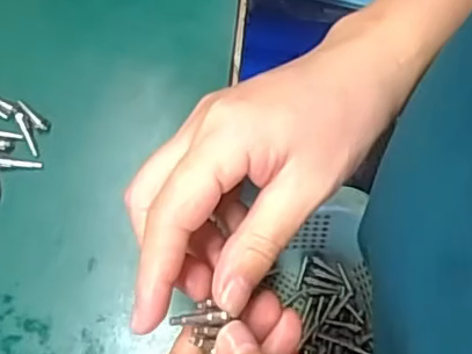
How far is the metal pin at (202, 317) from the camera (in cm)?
25.2
